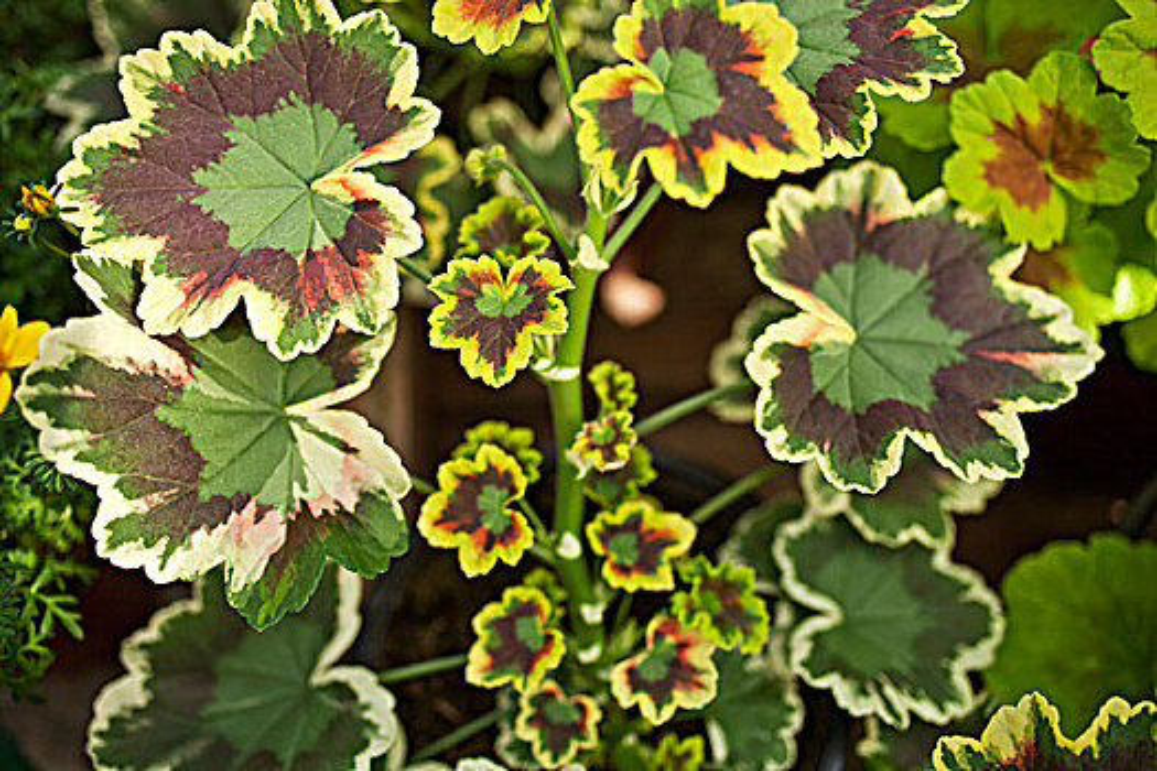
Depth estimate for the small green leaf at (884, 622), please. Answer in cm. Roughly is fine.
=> 34 centimetres, roughly.
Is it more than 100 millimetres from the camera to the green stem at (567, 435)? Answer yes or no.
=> Yes
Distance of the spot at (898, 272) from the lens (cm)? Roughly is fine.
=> Around 31 centimetres.
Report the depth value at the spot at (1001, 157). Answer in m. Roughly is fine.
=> 0.32 metres or so.
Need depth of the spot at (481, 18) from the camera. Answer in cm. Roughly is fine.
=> I'd estimate 26 centimetres.
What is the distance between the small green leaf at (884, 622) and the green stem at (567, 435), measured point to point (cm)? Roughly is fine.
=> They're about 8 centimetres apart.
